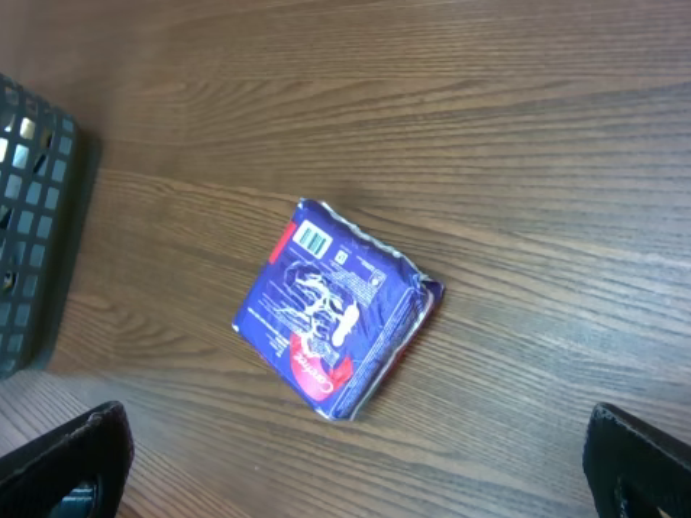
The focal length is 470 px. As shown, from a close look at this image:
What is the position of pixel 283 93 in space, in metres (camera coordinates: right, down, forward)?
(-0.065, -0.174, 0.492)

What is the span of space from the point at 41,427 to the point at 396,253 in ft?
1.738

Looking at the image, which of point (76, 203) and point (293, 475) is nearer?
point (293, 475)

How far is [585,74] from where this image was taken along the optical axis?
0.337 metres

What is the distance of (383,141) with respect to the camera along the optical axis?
0.416 metres

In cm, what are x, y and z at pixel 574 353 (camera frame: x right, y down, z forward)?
(15.1, 6.3, 30.6)

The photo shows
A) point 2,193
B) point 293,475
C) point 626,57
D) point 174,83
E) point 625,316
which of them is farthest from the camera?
point 174,83

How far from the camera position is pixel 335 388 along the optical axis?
32.9cm

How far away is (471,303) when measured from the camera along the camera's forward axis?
0.347 meters

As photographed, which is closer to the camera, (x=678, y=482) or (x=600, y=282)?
(x=678, y=482)

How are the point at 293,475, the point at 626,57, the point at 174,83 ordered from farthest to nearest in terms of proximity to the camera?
the point at 174,83 > the point at 293,475 > the point at 626,57

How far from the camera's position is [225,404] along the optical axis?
0.449 meters

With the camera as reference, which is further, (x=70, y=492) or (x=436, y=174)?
(x=436, y=174)

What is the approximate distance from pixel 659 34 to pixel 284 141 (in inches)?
12.75

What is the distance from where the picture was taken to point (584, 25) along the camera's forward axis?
345mm

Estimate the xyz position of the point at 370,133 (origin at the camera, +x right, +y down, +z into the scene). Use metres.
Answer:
(0.023, -0.114, 0.426)

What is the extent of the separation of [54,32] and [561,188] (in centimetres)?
87.4

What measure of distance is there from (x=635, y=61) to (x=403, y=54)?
0.618 feet

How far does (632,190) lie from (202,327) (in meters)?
0.399

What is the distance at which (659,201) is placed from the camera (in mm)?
298

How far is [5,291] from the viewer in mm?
547

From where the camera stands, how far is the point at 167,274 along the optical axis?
1.729 ft

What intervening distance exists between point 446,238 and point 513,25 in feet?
0.599
